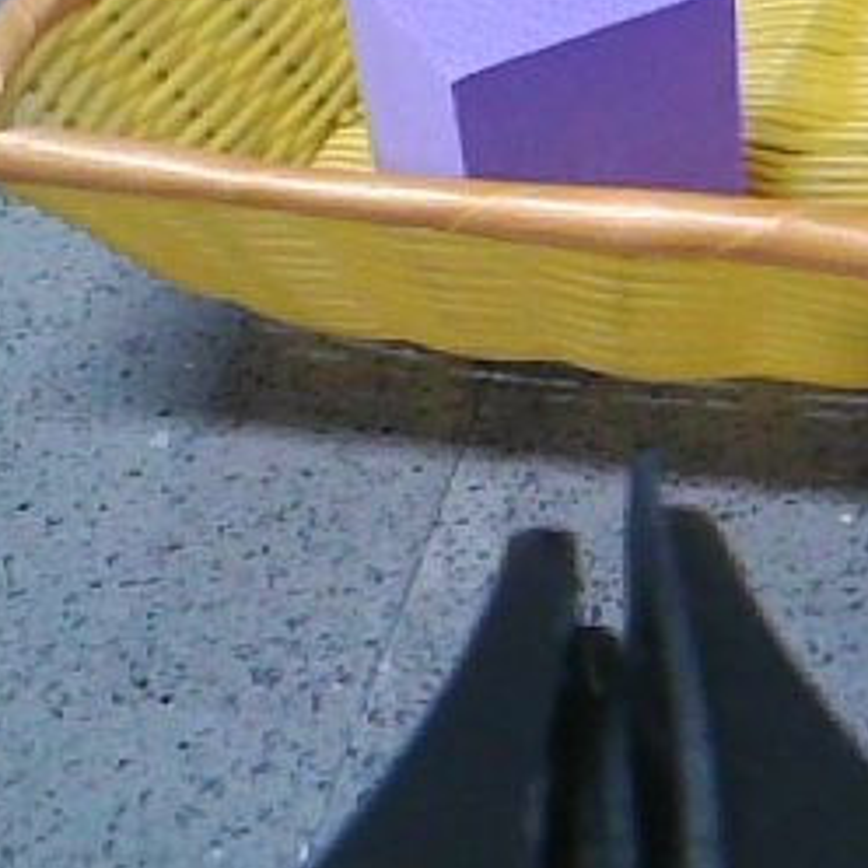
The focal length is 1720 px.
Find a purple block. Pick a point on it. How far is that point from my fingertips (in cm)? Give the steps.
Where the fingertips would meet: at (628, 656), depth ≈ 11.7 cm
Purple block: at (544, 33), depth ≈ 31.4 cm
Forward = object depth - fingertip depth = 31.4 - 11.7 = 19.7 cm
Right of the fingertips ≈ -1.0 cm
Down from the fingertips ≈ -5.9 cm
Distance = √(forward² + right² + down²) = √(19.7² + (-1.0)² + (-5.9)²) = 20.6 cm
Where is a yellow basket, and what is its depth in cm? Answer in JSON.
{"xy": [155, 92], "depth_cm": 36.6}
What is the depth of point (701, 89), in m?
0.33
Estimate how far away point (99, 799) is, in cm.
28.2
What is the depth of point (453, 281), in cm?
30.0
